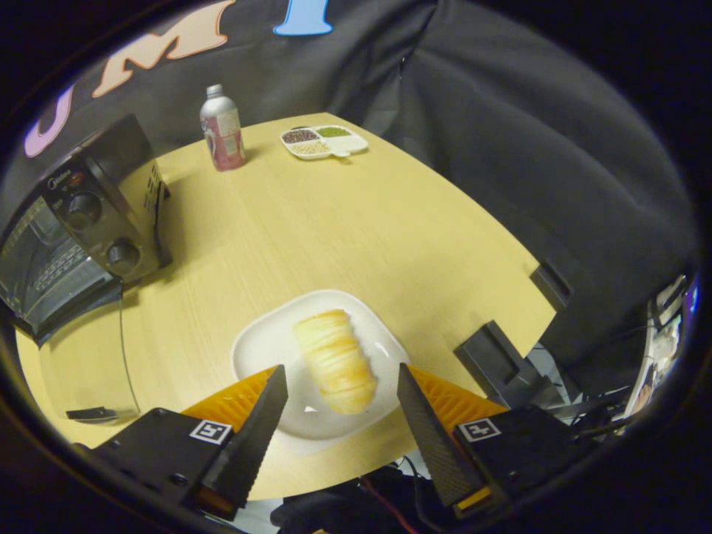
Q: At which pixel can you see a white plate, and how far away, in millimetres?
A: (268,345), 198 mm
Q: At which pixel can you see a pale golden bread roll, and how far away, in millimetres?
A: (336,359), 185 mm
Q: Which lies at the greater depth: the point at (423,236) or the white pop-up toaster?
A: I don't see any white pop-up toaster in this image.
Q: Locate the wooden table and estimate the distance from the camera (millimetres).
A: (328,222), 299 mm
